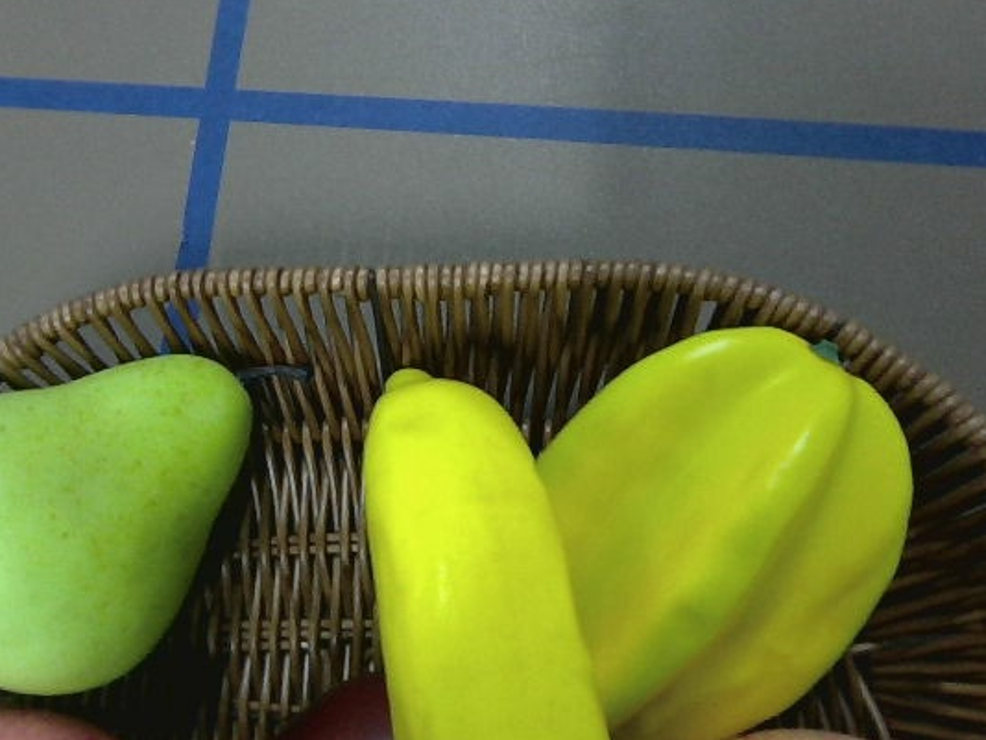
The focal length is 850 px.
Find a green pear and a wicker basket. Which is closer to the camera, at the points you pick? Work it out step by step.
Green pear: at (30, 525), depth ≈ 17.4 cm
Wicker basket: at (277, 622), depth ≈ 23.4 cm
Compare the depths: 17.4 < 23.4
Answer: green pear
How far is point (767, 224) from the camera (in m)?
0.24
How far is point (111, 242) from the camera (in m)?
0.26
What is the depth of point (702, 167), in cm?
24.1
